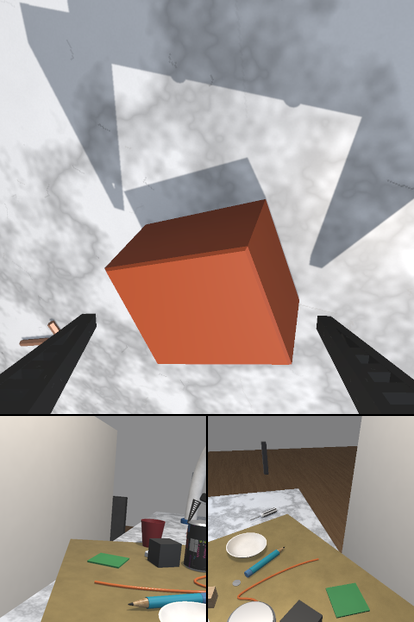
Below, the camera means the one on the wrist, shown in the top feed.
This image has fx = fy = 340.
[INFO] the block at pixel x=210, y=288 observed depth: 11.1 cm.
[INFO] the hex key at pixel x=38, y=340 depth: 22.2 cm.
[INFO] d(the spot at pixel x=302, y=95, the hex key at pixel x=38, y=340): 21.9 cm.
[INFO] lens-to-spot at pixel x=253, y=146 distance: 12.1 cm.
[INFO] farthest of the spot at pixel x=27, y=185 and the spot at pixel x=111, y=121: The spot at pixel x=27, y=185.
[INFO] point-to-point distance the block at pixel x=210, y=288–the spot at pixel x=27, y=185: 11.0 cm.
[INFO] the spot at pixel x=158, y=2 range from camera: 10.9 cm.
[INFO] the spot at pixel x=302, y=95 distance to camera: 10.8 cm.
